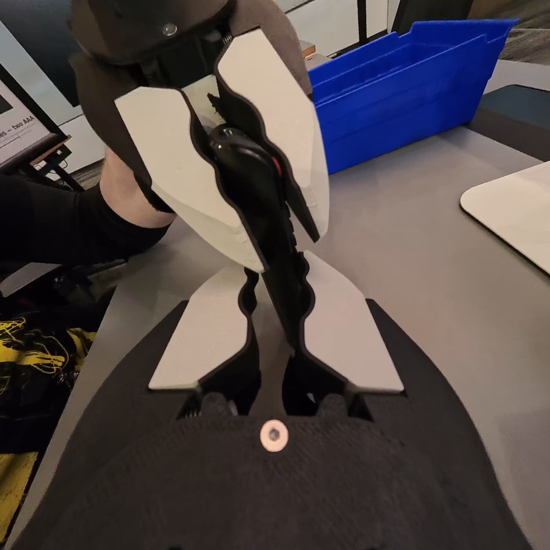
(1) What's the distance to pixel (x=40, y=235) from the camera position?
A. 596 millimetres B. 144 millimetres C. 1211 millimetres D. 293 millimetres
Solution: D
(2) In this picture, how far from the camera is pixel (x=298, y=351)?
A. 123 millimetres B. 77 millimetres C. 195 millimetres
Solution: B
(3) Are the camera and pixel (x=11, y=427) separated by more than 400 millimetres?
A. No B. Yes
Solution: A
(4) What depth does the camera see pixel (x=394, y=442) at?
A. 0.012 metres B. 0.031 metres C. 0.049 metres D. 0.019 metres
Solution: C
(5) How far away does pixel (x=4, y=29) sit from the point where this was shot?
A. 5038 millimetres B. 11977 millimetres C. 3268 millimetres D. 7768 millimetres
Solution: C
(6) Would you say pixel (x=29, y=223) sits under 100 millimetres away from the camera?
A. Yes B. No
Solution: B
